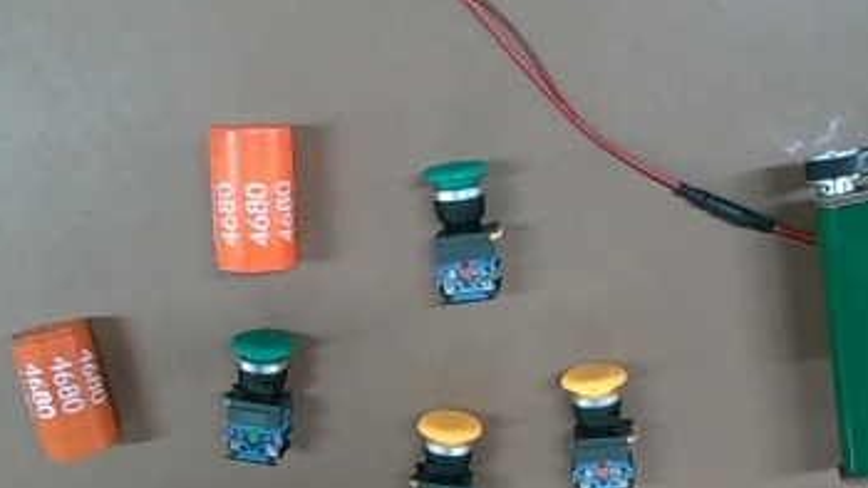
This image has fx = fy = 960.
On which side should I place a label so it sits over the orange cylinder near (254, 239), right or left? Answer in JSON.
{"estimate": "left"}
Taking image rows numbered from the bottom, is the row of the green button near (266, 348) minus the row of the orange cylinder near (254, 239) positive or negative? Answer in JSON.
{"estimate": "negative"}
Which thirds line would the green button near (266, 348) have to cross the centre of the frame to reach: right or left? Answer in JSON.
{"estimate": "right"}
Is the right half of the image free of the orange cylinder near (254, 239)? Answer in JSON.
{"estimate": "yes"}
